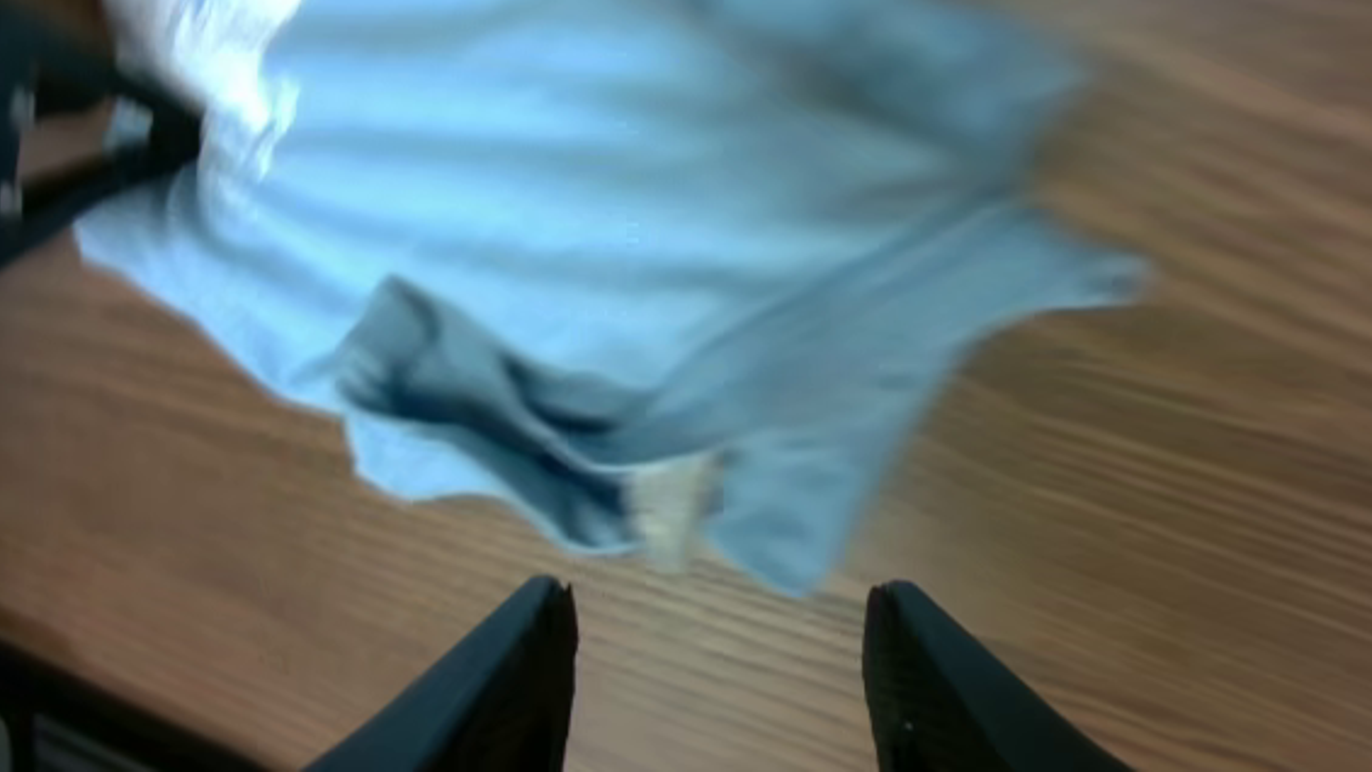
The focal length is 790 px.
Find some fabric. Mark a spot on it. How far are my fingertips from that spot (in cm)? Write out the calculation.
Where the fingertips would meet: at (714, 620), depth ≈ 9.5 cm
Fabric: at (603, 224), depth ≈ 20.1 cm
Ahead = object depth - fingertip depth = 20.1 - 9.5 = 10.6 cm
Right of the fingertips ≈ -2.9 cm
Down from the fingertips ≈ -6.2 cm
Total distance = √(ahead² + right² + down²) = √(10.6² + (-2.9)² + (-6.2)²) = 12.6 cm
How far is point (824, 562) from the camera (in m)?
0.238
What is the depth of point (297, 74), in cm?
21.1
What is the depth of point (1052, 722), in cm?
6.0
